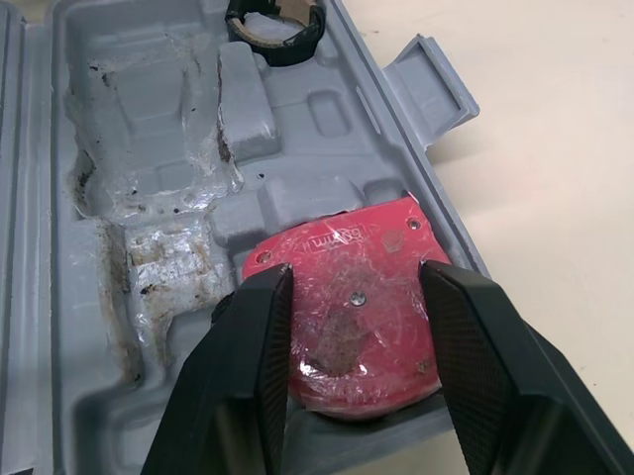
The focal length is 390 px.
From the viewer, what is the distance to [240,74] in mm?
153

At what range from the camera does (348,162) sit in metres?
0.144

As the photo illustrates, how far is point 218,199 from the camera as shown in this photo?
0.440 ft

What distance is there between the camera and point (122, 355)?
0.103 metres

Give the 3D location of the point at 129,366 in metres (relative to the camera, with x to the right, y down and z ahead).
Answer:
(-0.051, 0.034, 0.103)

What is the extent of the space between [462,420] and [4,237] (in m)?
0.133

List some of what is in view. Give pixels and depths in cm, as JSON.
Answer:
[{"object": "tape measure", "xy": [342, 268], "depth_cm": 10.3}, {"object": "tape roll", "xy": [284, 51], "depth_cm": 16.3}]

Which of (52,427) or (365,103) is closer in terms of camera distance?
(52,427)

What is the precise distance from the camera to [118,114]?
0.157 meters

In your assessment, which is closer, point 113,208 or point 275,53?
point 113,208

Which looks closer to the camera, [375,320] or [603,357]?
[375,320]

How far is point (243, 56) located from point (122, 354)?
0.121 m

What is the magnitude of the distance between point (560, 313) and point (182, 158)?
0.146m

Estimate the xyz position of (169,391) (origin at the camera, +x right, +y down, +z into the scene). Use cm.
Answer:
(-4.3, 4.3, 11.0)

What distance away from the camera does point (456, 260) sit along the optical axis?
12.0 centimetres

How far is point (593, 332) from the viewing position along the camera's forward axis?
13.0cm

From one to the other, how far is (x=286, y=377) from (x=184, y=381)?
31 mm

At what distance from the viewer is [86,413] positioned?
0.099m
